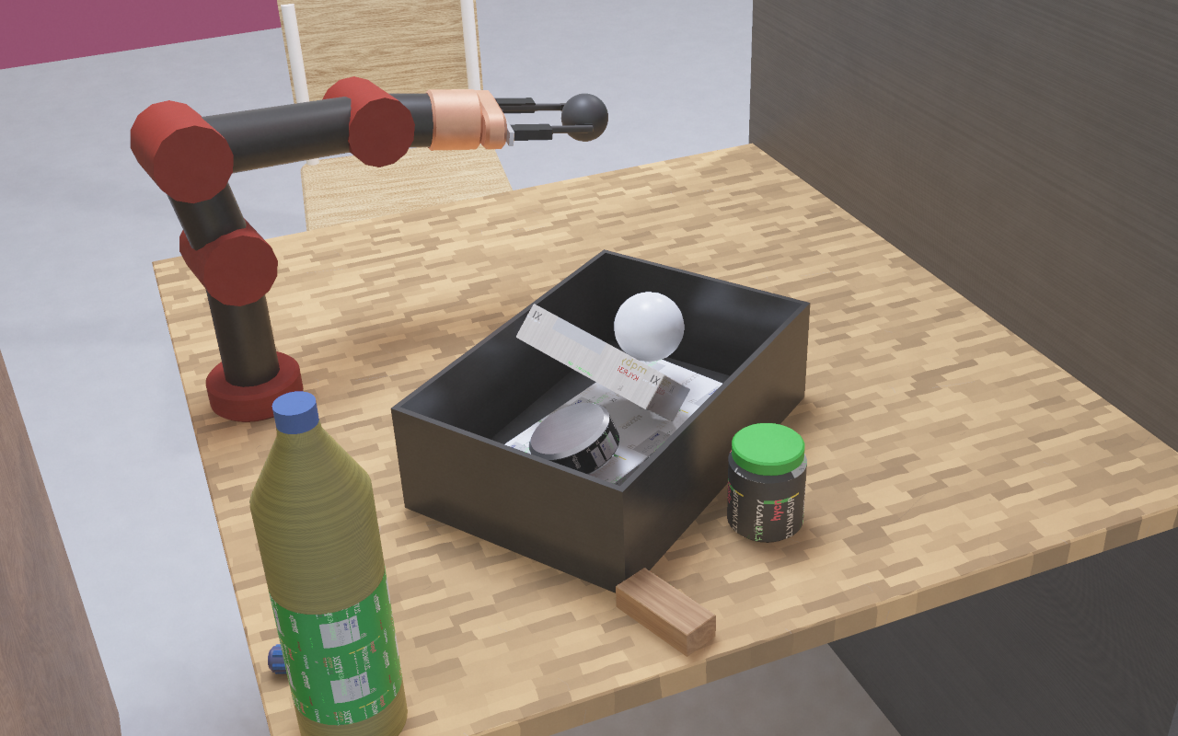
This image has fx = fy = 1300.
Of the bottle located at [327, 580] and the ball located at [585, 115], the one nearer the lens is the bottle.
The distance from the camera to the block located at [665, 612] is 1.12 m.
Looking through the camera, the box located at [603, 363] is about 1.28 m away.
